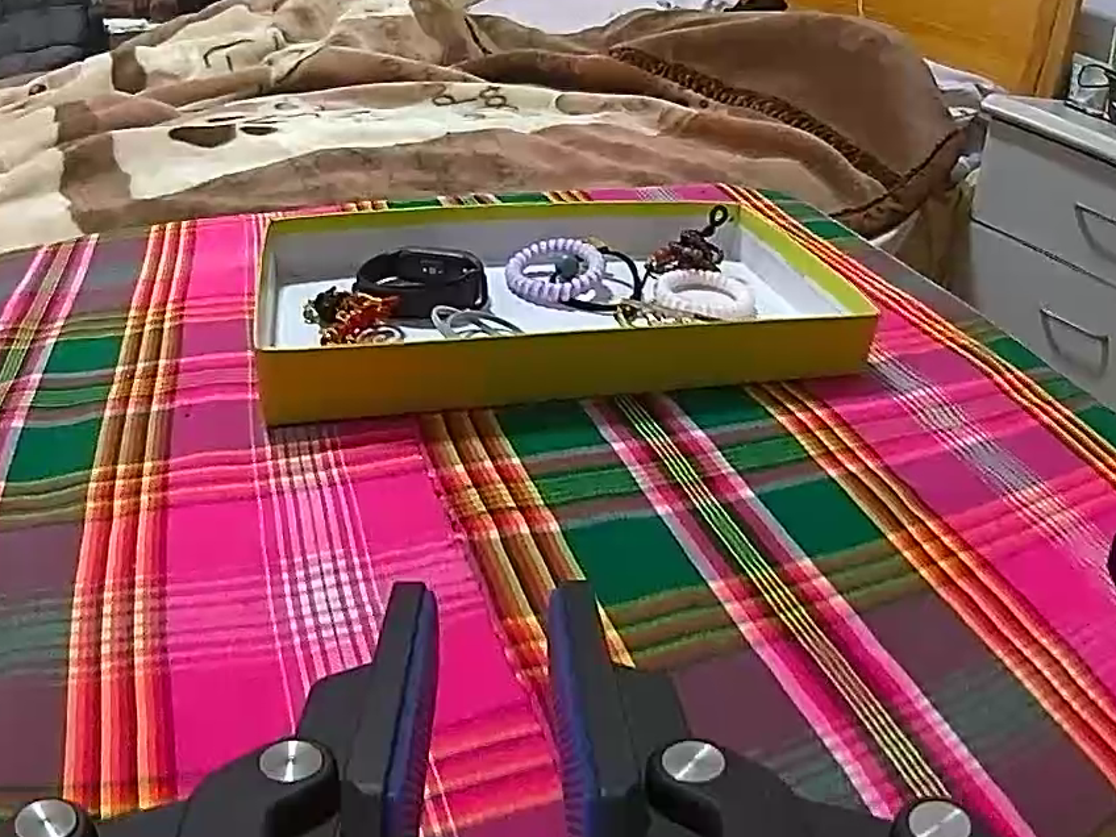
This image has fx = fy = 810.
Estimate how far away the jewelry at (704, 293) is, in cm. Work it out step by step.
Real span ~ 5.5 cm
Opposite edges: (654, 284), (755, 302)
Span in pixels = sqrt((755 - 654)**2 + (302 - 284)**2) = 103 px
Distance from the camera = focal length * real span / span in pixels = 810 * 5.5 / 103 = 43.3 cm
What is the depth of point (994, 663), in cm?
21.2
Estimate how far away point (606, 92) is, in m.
1.138
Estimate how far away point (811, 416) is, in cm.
33.0
